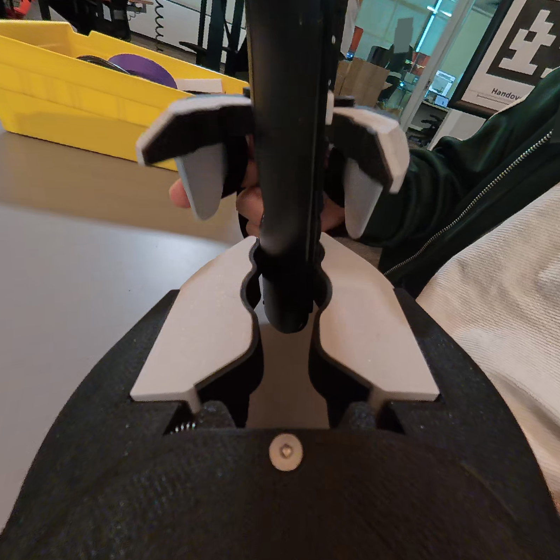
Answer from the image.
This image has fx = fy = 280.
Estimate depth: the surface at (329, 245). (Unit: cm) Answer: 11.5 cm.
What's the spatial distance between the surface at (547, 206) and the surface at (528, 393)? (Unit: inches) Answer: 5.7 in.
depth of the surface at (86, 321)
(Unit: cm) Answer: 19.7 cm.
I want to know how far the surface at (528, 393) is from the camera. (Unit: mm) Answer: 178 mm.
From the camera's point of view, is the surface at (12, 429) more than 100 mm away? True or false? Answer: True.
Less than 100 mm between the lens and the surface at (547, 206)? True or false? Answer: False.
